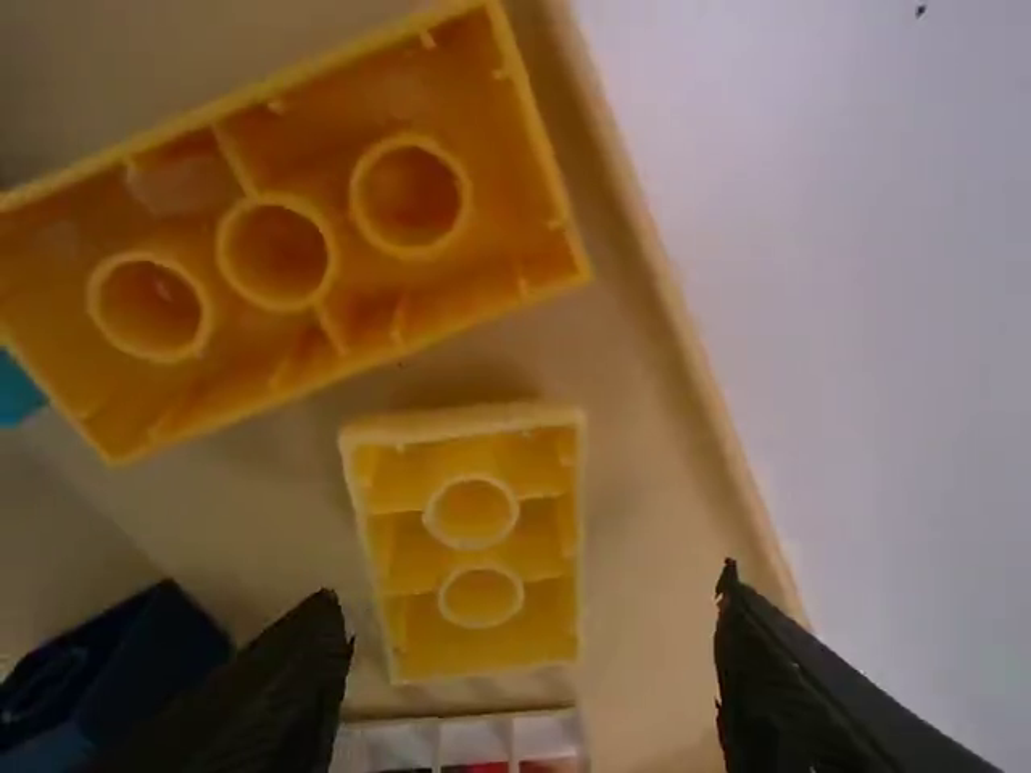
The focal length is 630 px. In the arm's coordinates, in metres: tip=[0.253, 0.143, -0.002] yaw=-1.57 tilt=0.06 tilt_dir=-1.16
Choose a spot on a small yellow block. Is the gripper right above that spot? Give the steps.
Small yellow block: pixel (479, 549)
Where the gripper would land: (531, 609)
Error right in the image: about -0.008 m
Error up in the image: about 0.011 m
Image right, in the arm's axes = (cos(yaw), sin(yaw)) = (cos(-1.57), sin(-1.57)) = (0.001, -1.000)
Image up, in the arm's axes = (-sin(yaw), cos(yaw)) = (1.000, 0.001)
Move = error right * image right + error up * image up = -0.008 * (0.001, -1.000) + 0.011 * (1.000, 0.001) = (0.011, 0.008) m
Target = tip + move = (0.253, 0.143) + (0.011, 0.008) = (0.264, 0.151) m
Distance to move = sqrt(0.011^2 + 0.008^2) = 0.014 m
Lined up (within 0.02 m)? 0.014 < 0.02, so yes
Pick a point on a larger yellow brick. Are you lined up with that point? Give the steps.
Larger yellow brick: pixel (277, 255)
Where the gripper would land: (531, 609)
Error right in the image: about -0.031 m
Error up in the image: about 0.054 m
Image right, in the arm's axes = (cos(yaw), sin(yaw)) = (cos(-1.57), sin(-1.57)) = (0.001, -1.000)
Image up, in the arm's axes = (-sin(yaw), cos(yaw)) = (1.000, 0.001)
Move = error right * image right + error up * image up = -0.031 * (0.001, -1.000) + 0.054 * (1.000, 0.001) = (0.054, 0.031) m
Target = tip + move = (0.253, 0.143) + (0.054, 0.031) = (0.307, 0.174) m
Distance to move = sqrt(0.054^2 + 0.031^2) = 0.062 m
Lined up (within 0.02 m)? 0.062 >= 0.02, so no
